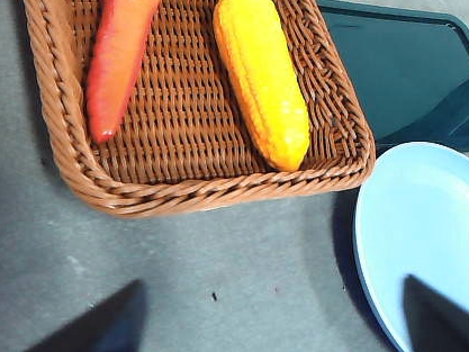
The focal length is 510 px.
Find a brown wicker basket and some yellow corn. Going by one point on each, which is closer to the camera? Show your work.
Brown wicker basket: pixel (55, 113), depth ≈ 24.2 cm
Yellow corn: pixel (262, 77), depth ≈ 33.2 cm
Compare the depths: 24.2 < 33.2
Closer: brown wicker basket
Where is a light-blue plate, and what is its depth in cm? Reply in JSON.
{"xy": [453, 241], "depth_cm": 42.8}
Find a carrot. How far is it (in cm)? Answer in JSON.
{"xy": [123, 26], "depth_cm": 31.1}
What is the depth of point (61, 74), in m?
0.251
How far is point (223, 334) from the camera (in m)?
0.301
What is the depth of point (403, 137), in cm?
45.5
